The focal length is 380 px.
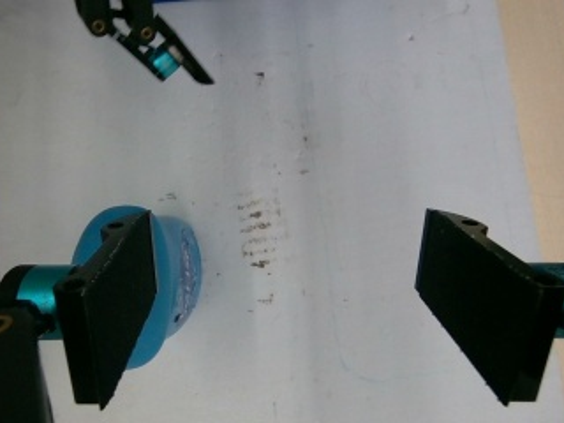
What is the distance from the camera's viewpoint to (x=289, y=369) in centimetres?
35.0

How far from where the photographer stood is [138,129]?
352 millimetres

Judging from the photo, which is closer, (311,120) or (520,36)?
(311,120)

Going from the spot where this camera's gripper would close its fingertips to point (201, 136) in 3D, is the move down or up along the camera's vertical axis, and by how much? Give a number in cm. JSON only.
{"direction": "up", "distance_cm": 7.8}

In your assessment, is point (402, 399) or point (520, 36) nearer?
point (402, 399)

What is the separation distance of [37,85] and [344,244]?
0.328 metres

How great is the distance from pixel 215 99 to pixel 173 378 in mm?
261

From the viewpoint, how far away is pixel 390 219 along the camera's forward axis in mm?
374

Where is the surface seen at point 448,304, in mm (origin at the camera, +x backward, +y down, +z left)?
(-97, 23, -40)

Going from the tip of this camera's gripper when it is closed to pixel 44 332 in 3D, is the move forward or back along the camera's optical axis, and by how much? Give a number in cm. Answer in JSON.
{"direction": "back", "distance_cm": 4.4}

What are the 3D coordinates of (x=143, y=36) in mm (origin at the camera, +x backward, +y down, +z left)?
(-184, -87, 69)

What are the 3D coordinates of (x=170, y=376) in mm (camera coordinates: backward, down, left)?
(-336, 148, 101)

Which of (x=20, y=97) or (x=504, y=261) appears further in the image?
(x=20, y=97)

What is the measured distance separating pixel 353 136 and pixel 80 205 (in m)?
0.266

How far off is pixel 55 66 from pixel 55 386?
298 mm

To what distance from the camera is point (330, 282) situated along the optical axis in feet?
1.186

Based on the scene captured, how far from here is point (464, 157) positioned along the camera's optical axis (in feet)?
1.279

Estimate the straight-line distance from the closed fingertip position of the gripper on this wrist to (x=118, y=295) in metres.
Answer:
0.049

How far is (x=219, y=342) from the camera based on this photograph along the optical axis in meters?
0.344

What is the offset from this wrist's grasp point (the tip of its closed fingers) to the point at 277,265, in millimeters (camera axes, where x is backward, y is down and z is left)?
(-244, 43, 3)

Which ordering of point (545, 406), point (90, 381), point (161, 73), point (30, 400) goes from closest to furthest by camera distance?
point (30, 400), point (90, 381), point (161, 73), point (545, 406)

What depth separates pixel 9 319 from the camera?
0.197ft

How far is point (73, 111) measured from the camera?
1.134ft

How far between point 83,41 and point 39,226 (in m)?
0.183

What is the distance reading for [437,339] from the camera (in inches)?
14.53

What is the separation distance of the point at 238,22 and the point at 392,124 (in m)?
0.180

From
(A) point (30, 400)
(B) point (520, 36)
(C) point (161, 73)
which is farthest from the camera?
(B) point (520, 36)
